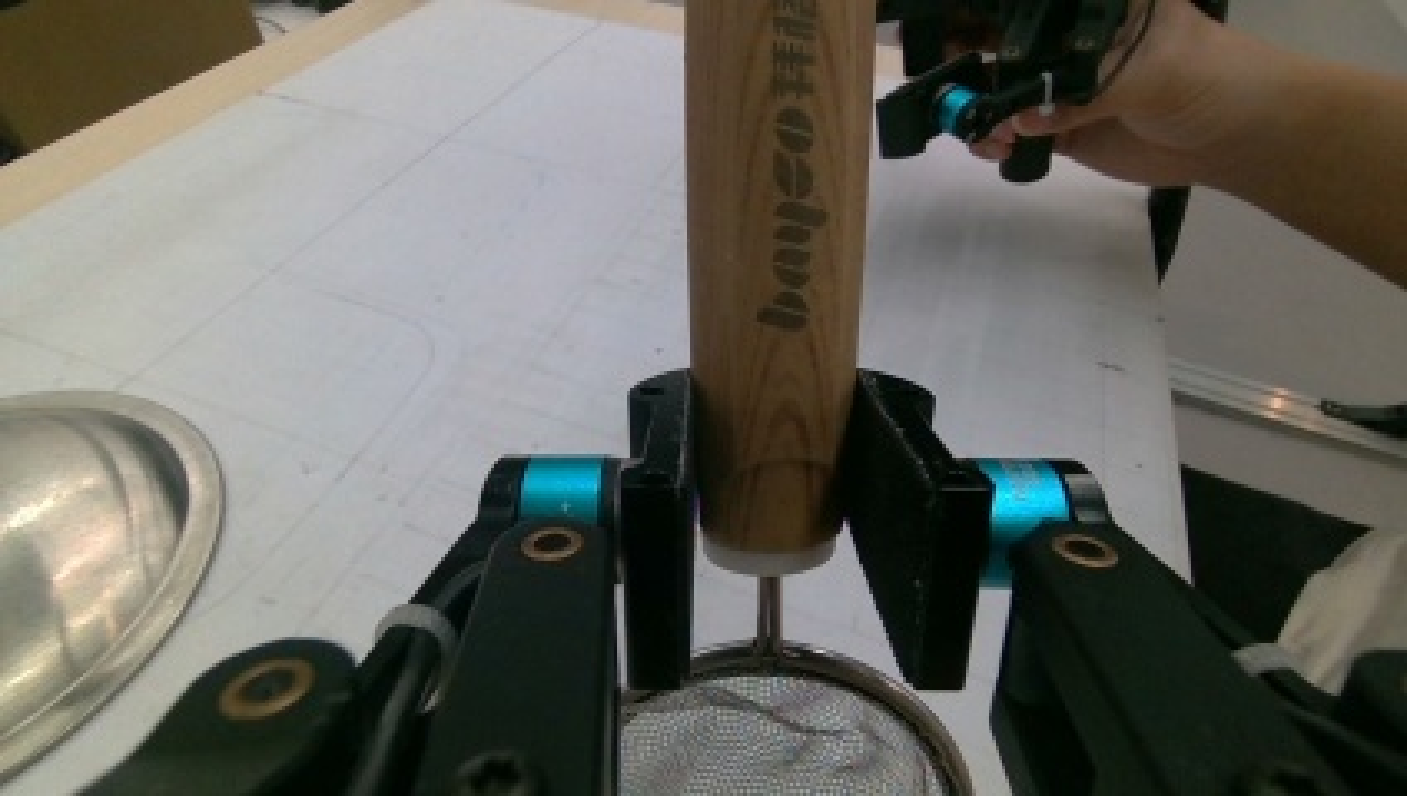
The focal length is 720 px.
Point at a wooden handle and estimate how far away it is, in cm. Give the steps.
Position in the image: (778, 54)
Edge pixels: (691, 286), (857, 286)
Size in the image = 857 − 691 = 166 px
Real size ≈ 2.0 cm
Depth = focal length × real size ÷ size in the image = 720 × 2.0 ÷ 166 = 8.7 cm
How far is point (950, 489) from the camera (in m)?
0.068
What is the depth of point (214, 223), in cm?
33.6
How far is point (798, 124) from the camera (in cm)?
8.2
